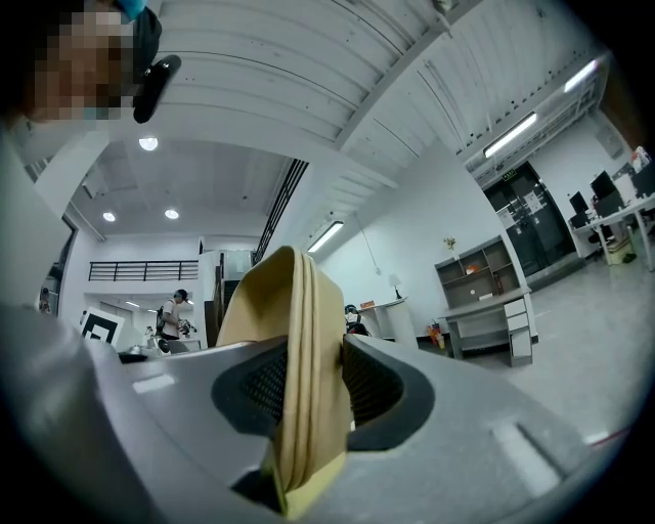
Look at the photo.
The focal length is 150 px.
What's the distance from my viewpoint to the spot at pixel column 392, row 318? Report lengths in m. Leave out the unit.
1.832
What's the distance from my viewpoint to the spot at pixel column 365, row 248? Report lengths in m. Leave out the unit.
2.808
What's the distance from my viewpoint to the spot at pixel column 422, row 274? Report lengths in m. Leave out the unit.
1.929
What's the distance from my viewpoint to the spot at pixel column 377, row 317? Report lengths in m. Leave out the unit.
2.475
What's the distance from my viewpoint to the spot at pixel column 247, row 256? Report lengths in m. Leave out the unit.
7.356
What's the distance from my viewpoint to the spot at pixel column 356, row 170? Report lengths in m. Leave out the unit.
1.736
